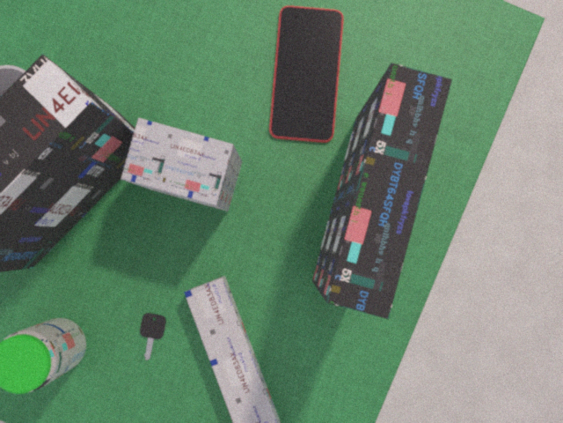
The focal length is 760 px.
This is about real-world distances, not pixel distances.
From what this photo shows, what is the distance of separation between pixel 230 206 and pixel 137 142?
18.9cm

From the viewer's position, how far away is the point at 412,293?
0.87m

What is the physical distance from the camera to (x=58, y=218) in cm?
78.5

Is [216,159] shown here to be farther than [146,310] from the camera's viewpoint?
No

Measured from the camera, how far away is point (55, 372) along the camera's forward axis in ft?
2.46

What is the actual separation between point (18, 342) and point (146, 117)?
0.958ft

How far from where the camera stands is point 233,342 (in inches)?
32.47

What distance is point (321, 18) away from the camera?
0.87 metres

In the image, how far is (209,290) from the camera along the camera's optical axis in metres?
0.83

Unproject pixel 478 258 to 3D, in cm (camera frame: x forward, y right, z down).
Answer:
(155.7, 40.6, 9.7)

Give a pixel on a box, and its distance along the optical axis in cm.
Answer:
(182, 164), 70.5 cm

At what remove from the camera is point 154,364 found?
0.86 meters

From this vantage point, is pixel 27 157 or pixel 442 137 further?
pixel 442 137

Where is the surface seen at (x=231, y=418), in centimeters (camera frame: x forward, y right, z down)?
(82.2, -5.4, 22.4)

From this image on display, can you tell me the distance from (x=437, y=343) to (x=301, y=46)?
87.6 centimetres

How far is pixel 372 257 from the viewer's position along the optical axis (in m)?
0.59

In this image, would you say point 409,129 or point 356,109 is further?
point 356,109

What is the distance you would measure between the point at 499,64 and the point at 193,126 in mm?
359
